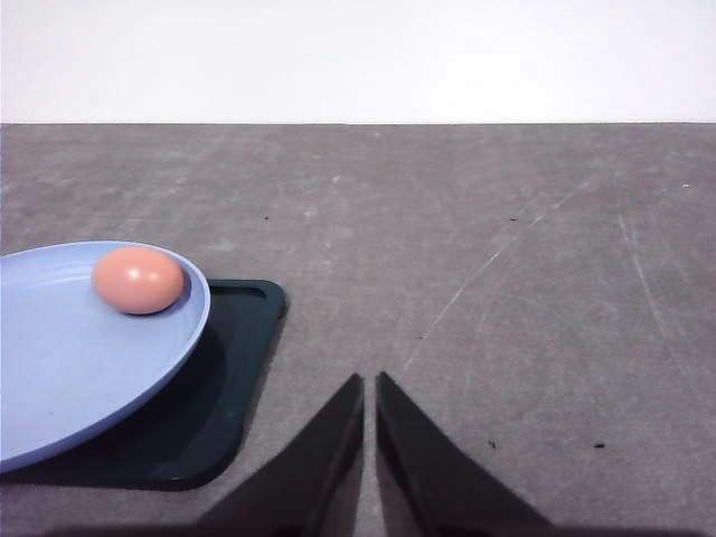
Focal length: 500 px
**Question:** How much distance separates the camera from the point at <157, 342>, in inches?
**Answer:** about 12.2 inches

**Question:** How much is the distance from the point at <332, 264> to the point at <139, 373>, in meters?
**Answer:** about 0.163 meters

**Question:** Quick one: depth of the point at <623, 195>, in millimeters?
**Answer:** about 498 millimeters

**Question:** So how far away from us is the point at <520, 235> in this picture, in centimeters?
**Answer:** about 43.4 centimeters

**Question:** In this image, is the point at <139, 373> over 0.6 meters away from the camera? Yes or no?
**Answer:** no

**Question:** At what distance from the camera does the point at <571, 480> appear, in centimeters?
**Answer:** about 23.7 centimeters

